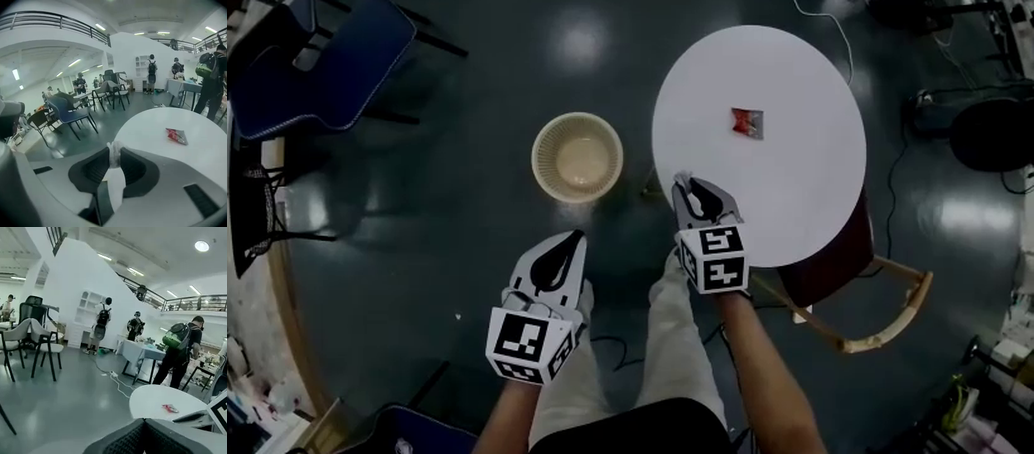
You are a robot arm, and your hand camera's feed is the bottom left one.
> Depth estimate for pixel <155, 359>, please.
1.91 m
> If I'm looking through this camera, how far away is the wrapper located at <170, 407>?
0.37 m
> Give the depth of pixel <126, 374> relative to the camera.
2.46 m
